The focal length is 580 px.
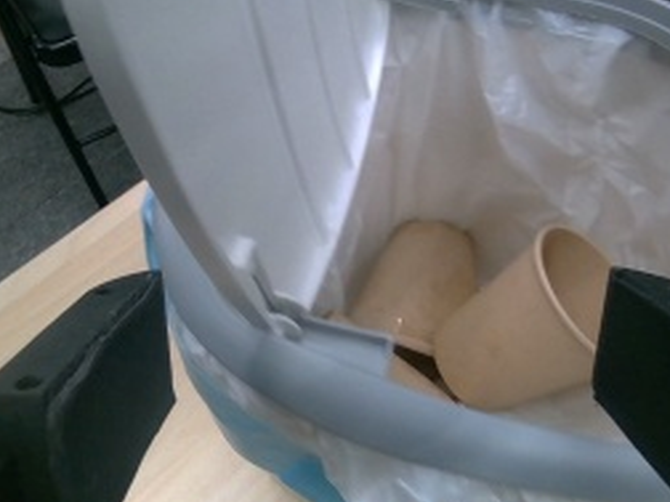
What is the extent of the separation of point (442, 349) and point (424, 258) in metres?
0.059

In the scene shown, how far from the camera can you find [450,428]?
128mm

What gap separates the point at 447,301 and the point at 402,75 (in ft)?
0.433

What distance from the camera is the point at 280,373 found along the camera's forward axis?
13.7cm

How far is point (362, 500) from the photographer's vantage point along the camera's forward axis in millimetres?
141

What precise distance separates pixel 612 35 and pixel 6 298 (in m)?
0.405

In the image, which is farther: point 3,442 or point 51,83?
point 51,83

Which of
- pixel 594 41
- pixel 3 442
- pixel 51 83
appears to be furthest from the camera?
pixel 51 83

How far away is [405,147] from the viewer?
0.989 feet

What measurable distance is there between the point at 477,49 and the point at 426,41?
2.1cm

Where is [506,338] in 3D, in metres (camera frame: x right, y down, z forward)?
(0.078, 0.040, 0.264)

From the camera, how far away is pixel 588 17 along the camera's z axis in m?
0.224

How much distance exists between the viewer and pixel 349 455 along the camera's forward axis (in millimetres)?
137

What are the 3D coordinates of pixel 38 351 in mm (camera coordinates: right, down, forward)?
(-36, 12, 69)

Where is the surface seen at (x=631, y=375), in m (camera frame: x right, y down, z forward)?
(0.046, 0.019, 0.089)

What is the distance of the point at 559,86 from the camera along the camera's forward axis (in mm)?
247

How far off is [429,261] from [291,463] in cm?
18.5

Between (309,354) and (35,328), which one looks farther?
(35,328)

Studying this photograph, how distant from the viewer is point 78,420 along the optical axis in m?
0.066

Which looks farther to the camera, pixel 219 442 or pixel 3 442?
pixel 219 442

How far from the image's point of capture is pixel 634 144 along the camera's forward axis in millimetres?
253

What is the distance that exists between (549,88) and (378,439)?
183 mm

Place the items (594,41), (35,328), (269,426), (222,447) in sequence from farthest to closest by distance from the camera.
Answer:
(35,328) > (222,447) > (594,41) > (269,426)
